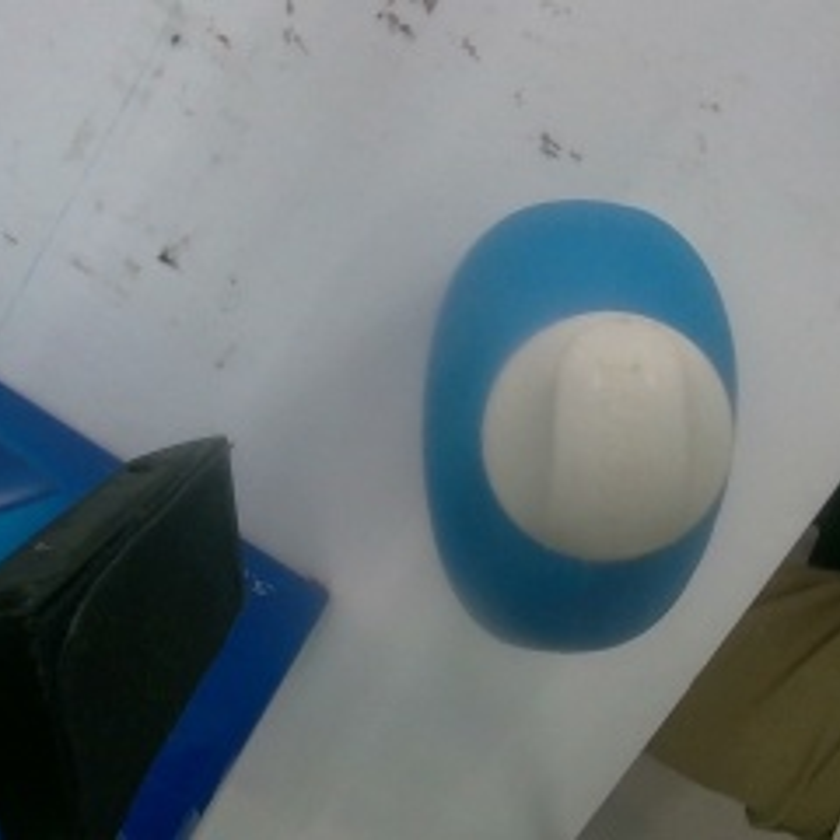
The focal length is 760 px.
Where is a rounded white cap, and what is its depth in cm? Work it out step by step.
Pixel: (596, 428)
Endpoints: (484, 435), (733, 435)
Size in pixels = 733 - 484 = 249 px
Real size ≈ 3.2 cm
Distance from the camera = focal length · real size / size in pixels = 760 · 3.2 / 249 = 9.8 cm
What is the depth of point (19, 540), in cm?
20.7
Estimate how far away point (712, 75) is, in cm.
27.2
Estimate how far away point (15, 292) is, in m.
0.28
